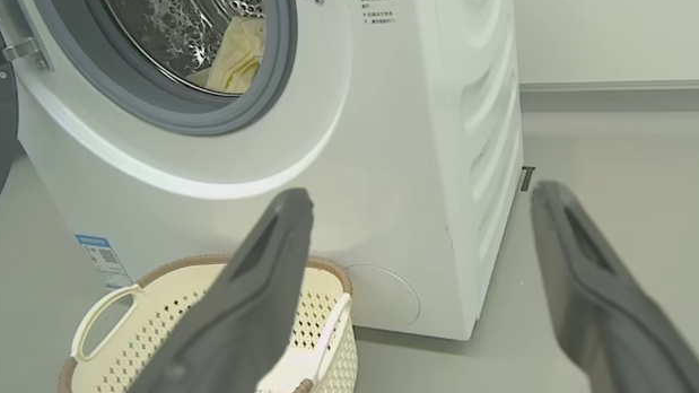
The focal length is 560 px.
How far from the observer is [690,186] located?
829mm

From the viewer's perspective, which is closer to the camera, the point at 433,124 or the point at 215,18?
the point at 433,124

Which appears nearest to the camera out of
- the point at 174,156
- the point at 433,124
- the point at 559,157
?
the point at 433,124

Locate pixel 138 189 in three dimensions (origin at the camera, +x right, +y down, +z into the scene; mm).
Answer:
(-255, -11, 720)

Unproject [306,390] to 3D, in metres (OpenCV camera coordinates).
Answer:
(-0.035, 0.165, 0.509)

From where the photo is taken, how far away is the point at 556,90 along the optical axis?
1.077 meters

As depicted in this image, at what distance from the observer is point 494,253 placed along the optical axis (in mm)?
743

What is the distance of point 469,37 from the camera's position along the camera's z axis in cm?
57.0

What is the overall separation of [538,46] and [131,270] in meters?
0.802

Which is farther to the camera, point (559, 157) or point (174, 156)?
point (559, 157)

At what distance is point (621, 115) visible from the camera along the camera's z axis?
1.055m

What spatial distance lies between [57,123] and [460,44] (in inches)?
19.32

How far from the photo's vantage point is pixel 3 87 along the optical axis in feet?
2.100

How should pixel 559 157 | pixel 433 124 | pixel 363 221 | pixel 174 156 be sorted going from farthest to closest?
pixel 559 157 > pixel 174 156 > pixel 363 221 > pixel 433 124

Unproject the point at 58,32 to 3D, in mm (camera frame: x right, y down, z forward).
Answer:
(-317, -181, 633)

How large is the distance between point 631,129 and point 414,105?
716 mm

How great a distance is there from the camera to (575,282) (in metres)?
0.087

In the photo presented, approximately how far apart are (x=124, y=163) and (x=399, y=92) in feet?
1.271

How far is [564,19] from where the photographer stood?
989 millimetres

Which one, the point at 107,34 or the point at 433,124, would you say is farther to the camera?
the point at 107,34

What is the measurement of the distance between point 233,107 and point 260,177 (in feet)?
0.287

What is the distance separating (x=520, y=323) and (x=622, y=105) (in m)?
0.640

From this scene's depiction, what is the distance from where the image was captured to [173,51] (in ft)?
2.446
